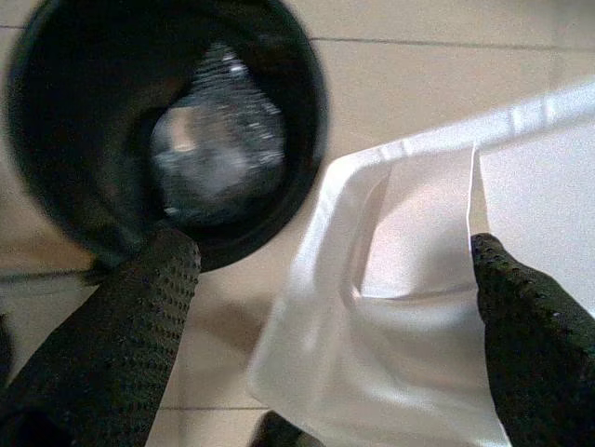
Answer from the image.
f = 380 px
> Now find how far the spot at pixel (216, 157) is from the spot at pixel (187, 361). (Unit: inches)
12.1 inches
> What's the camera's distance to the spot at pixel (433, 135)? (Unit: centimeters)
10.9 centimeters
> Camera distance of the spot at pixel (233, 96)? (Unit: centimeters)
41.4 centimeters
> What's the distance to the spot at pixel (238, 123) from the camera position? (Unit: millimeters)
426 millimeters
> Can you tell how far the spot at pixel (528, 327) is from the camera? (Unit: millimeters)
63 millimeters
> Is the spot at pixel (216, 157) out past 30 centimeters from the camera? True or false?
true
